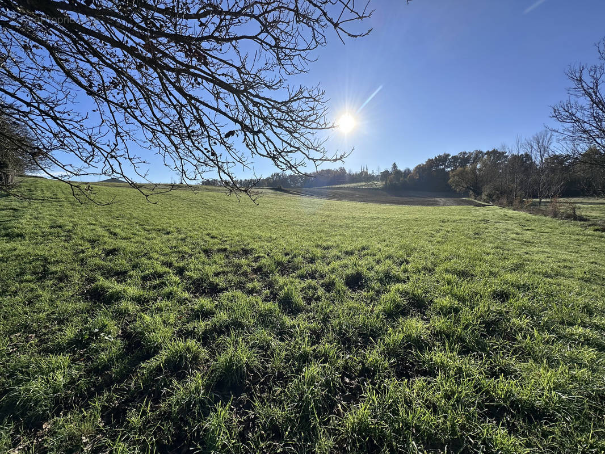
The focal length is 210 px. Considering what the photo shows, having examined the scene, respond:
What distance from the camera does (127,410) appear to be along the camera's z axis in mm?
2027

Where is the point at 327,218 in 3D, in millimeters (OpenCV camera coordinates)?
(1636, -545, 13938)

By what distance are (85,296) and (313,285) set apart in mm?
4253

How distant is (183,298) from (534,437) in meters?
4.71

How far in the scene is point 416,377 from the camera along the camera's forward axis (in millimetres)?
2334

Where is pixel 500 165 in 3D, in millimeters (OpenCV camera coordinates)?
(37164, -11537, 39406)

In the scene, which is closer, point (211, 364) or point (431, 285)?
point (211, 364)

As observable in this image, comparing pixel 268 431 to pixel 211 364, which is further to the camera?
pixel 211 364

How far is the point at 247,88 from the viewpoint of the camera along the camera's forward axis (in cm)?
294

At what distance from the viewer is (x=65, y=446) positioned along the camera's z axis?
1739mm

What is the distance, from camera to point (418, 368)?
2.45 meters

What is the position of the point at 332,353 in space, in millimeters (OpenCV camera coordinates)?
(380, 1582, 2635)

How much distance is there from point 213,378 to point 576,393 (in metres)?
3.61

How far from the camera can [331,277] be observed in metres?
4.77

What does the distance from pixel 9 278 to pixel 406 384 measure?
23.7 ft

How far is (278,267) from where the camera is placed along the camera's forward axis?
216 inches

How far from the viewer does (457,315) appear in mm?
3211

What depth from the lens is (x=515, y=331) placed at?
289 cm

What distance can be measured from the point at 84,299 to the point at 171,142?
10.7 ft

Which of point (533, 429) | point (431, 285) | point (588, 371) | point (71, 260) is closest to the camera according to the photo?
point (533, 429)

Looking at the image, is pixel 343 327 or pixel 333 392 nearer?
pixel 333 392

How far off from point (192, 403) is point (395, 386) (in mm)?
2068

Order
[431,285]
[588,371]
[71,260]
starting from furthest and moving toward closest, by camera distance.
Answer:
[71,260], [431,285], [588,371]
